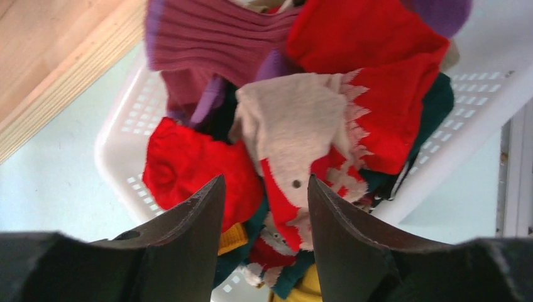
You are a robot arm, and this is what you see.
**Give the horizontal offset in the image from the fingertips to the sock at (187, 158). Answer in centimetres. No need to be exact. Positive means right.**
-7

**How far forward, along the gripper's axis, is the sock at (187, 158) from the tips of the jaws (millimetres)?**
60

